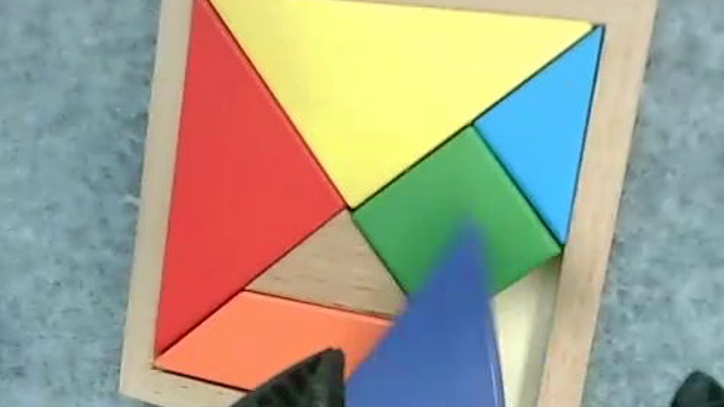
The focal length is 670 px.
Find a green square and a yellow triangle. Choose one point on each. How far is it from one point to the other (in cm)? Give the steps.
Green square: at (447, 206), depth ≈ 15.5 cm
Yellow triangle: at (375, 67), depth ≈ 15.9 cm
Difference across the image ≈ 3.7 cm
Depth difference = 15.9 - 15.5 = 0.4 cm
Distance = √(difference across the image² + depth difference²) = √(3.7² + 0.4²) = 3.7 cm
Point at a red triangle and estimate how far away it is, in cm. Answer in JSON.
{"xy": [243, 185], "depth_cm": 17.0}
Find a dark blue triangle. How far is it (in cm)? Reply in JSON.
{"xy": [434, 350], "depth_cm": 15.9}
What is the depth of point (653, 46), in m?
0.152
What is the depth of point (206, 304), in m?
0.175
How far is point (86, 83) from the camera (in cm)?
19.2
